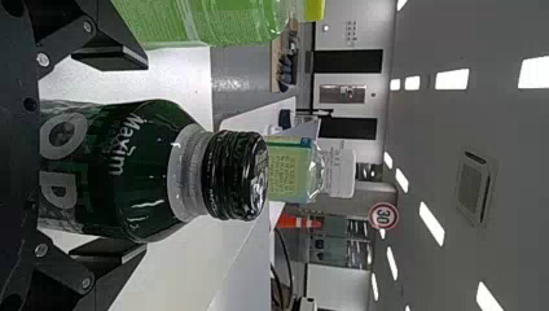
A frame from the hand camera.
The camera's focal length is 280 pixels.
> Point (x=361, y=290) and point (x=435, y=105): which is further from the camera?
point (x=361, y=290)
> What's the range from the camera to point (x=275, y=293), in metres?
1.67
> What's the camera's distance to point (x=482, y=178), in metres?
3.31
> I want to know how far point (x=346, y=138) is from the camera. (in metres)
10.45
> distance from camera to point (x=365, y=202), in metres?
7.84
